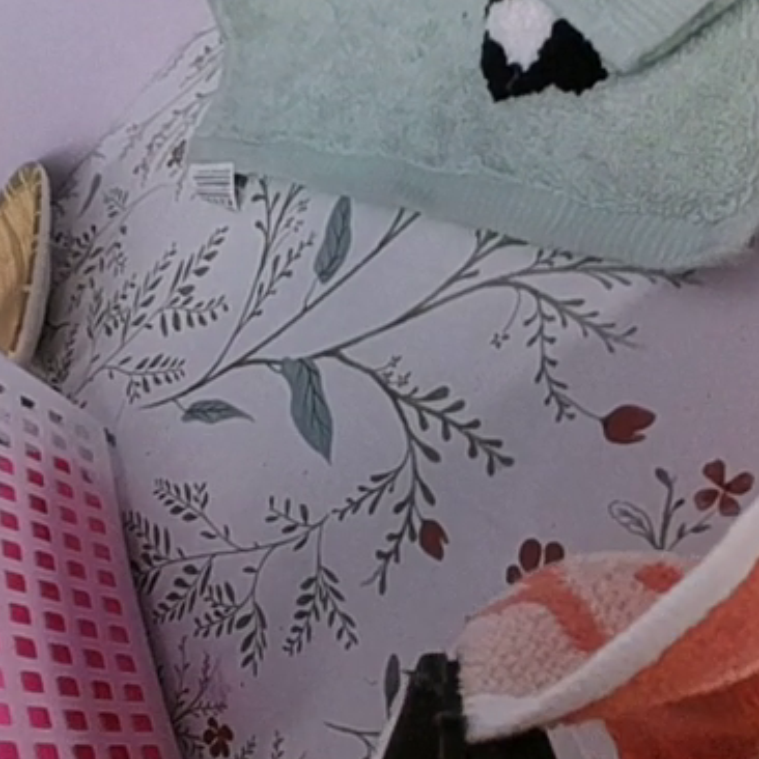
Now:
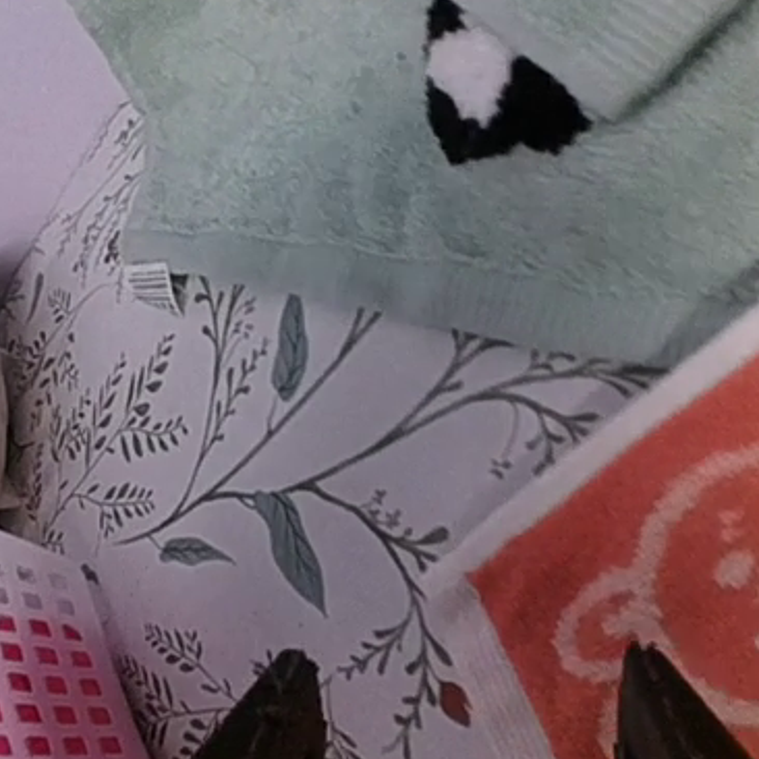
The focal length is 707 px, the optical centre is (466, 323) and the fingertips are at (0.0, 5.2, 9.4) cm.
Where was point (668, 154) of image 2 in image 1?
[663, 102]
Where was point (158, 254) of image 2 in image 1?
[226, 156]
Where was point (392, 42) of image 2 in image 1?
[459, 2]
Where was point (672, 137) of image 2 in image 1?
[668, 90]
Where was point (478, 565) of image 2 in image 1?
[470, 418]
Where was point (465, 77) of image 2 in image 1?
[516, 31]
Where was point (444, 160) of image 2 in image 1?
[489, 98]
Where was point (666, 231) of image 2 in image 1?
[655, 161]
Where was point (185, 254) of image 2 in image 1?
[251, 157]
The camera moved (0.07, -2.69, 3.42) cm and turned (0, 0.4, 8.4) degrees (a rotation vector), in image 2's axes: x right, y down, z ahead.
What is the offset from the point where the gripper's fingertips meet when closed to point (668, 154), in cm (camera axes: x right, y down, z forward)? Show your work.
Same point in image 1: (663, 102)
Lens distortion: too large to triangulate
Estimated depth ≈ 11.8 cm
Right of the camera ≈ 3.5 cm
Down from the camera ≈ -3.0 cm
From the fingertips = (right, down, depth) - fingertips = (3.5, -3.0, 11.8) - (0.0, 5.2, 9.4) = (3.5, -8.2, 2.4) cm
Would closing now pinch that exact spot? no
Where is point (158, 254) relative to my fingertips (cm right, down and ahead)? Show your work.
Same point in image 1: (226, 156)
Lens distortion: noticeable, but triangulation still works here
Corrected for the turn = (226, 156) rotated by (0, -0.4, -8.4) degrees = (199, 193)
Shift in y = 193 - 254 = -61 px
Pixels from centre = 193 - 323 = -130 px
Depth = (focal length · move down - pixels from centre · move ahead) / shift = (707 · (-2.69) - (-130) · 3.42) / (-61) = (-1901.83 - (-444.6)) / (-61) = -1457.23 / (-61) = 23.9 cm
Right of the camera ≈ -11.1 cm
Down from the camera ≈ -2.5 cm
From the fingertips = (right, down, depth) - fingertips = (-11.1, -2.5, 23.9) - (0.0, 5.2, 9.4) = (-11.1, -7.7, 14.5) cm
Would closing now pinch that exact spot? no
